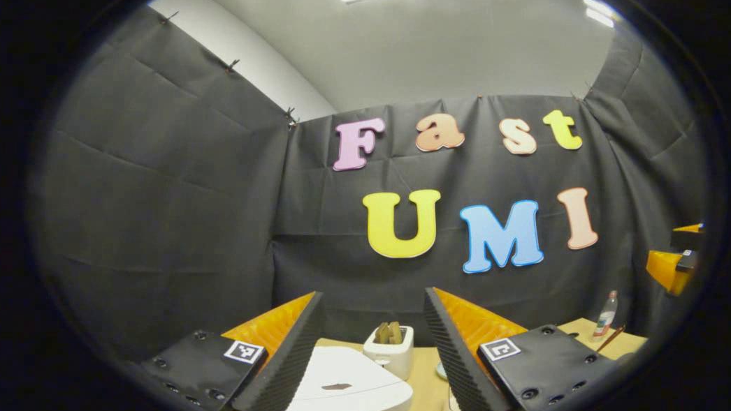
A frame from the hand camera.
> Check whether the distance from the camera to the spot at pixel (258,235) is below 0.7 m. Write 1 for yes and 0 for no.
0
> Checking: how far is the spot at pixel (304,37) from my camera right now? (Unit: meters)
1.777 m
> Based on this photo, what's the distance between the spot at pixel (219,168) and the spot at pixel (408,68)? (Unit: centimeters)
236.9 cm
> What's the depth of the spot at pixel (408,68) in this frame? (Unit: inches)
83.3 in
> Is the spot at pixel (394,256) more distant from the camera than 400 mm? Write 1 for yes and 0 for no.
1
